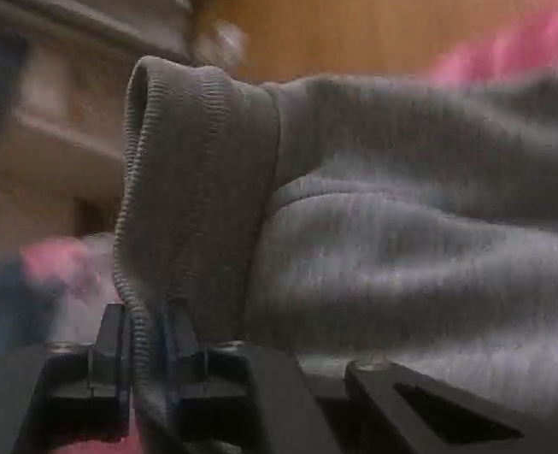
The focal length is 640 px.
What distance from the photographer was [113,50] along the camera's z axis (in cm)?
139.0

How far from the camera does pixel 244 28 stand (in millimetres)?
1328

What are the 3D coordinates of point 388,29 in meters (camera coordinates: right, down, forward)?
(0.188, -0.316, 1.009)

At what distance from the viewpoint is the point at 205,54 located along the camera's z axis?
1.403 meters

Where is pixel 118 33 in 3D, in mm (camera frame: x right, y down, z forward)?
(-355, -438, 1372)

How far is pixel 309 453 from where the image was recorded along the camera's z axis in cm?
7.0

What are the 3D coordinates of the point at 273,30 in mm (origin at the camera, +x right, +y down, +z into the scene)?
(-4, -391, 1246)

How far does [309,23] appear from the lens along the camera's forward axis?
3.815 feet

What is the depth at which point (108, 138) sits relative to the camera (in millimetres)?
1419

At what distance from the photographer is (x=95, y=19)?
1.340m

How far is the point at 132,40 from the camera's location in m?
1.390

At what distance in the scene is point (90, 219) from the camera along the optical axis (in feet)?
5.228
